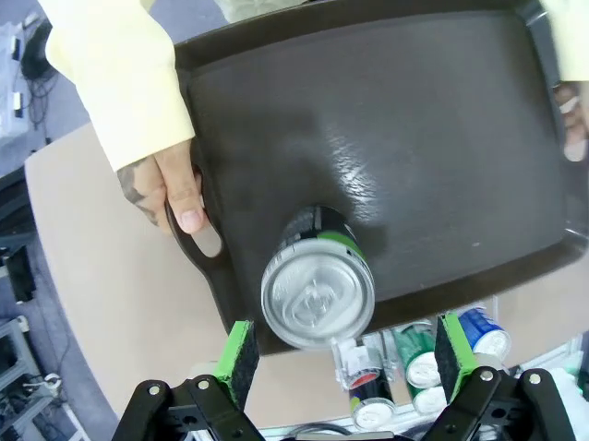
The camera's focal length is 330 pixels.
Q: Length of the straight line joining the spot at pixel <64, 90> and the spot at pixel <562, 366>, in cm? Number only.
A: 229.6
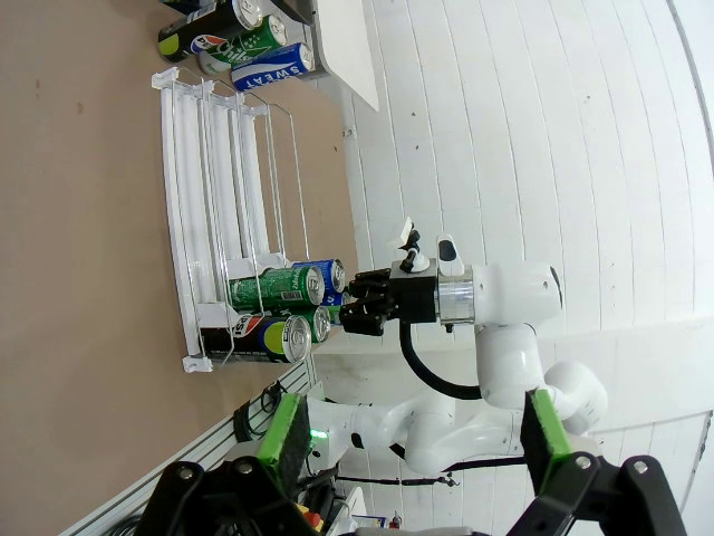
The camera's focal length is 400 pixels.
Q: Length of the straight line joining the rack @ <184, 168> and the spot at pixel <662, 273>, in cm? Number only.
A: 200.5
